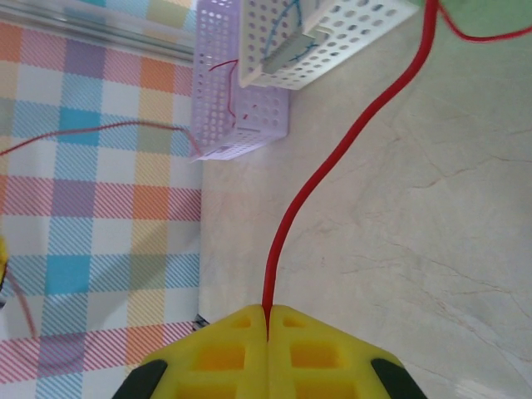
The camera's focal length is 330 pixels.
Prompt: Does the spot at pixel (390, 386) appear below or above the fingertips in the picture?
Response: below

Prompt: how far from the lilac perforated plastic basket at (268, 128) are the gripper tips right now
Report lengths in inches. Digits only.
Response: 14.5

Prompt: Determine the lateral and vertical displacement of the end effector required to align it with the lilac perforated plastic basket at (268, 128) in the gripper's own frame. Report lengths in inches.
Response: right by 0.2 / down by 1.3

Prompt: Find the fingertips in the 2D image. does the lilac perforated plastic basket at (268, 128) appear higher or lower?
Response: higher

